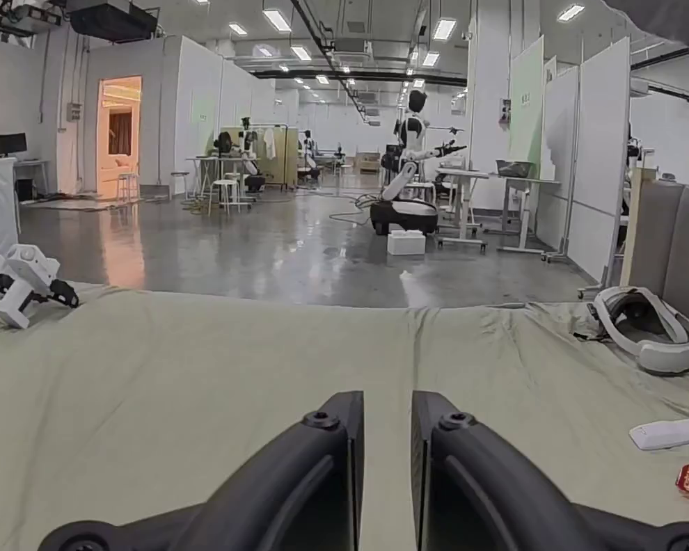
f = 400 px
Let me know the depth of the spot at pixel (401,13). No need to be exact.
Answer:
The spot at pixel (401,13) is at a depth of 650 centimetres.
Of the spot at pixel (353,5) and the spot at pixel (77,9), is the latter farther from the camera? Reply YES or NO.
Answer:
NO.
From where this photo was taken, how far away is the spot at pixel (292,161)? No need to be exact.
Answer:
Along the camera's viewing axis, the spot at pixel (292,161) is 679 centimetres out.
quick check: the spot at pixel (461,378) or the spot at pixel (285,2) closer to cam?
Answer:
Comparing the spot at pixel (461,378) with the spot at pixel (285,2), the nearer to the camera is the spot at pixel (461,378).
